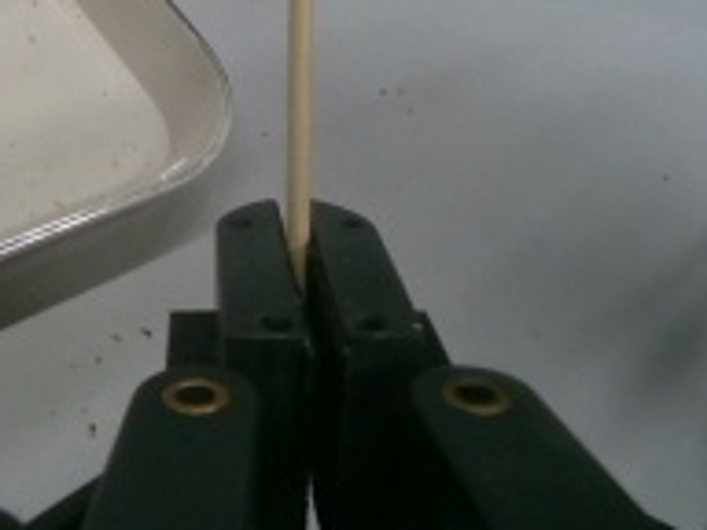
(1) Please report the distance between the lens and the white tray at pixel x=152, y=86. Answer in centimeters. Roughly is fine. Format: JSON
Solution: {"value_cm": 18}
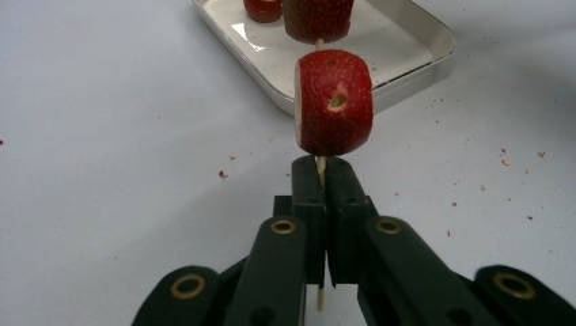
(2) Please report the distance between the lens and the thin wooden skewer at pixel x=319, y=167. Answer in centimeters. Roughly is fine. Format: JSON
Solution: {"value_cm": 9}
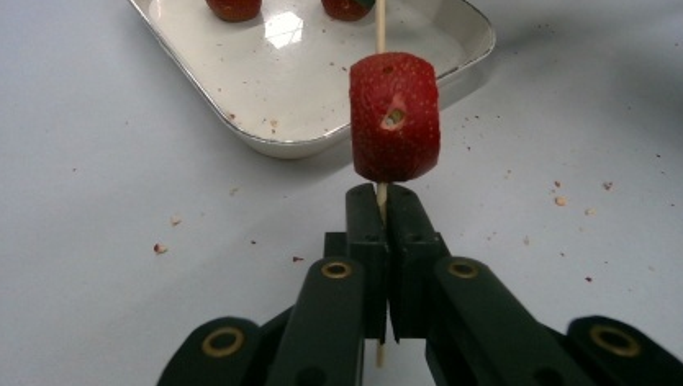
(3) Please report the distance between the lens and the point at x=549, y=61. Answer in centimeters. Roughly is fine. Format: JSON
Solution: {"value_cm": 21}
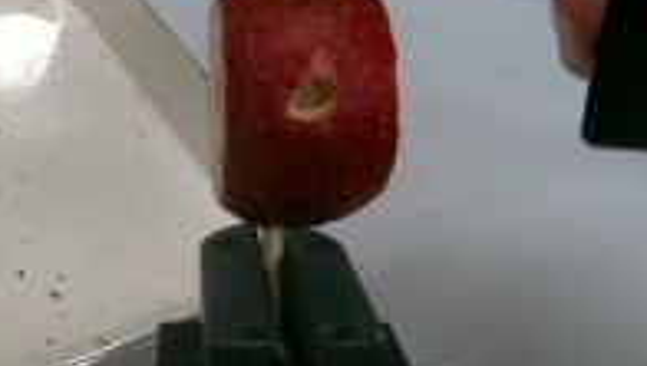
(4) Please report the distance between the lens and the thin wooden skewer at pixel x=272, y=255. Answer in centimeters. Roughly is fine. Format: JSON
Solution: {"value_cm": 9}
